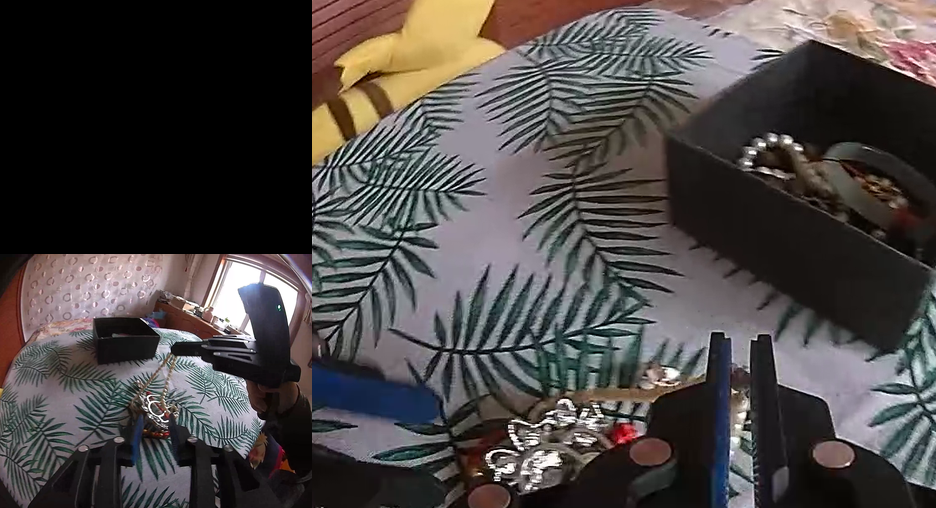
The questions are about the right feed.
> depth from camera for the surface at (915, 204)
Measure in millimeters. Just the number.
229
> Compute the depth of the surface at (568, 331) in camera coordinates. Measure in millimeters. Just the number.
227
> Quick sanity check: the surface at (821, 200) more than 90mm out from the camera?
Yes.
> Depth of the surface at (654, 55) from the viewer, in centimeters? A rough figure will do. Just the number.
39
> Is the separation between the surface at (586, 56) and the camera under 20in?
Yes.
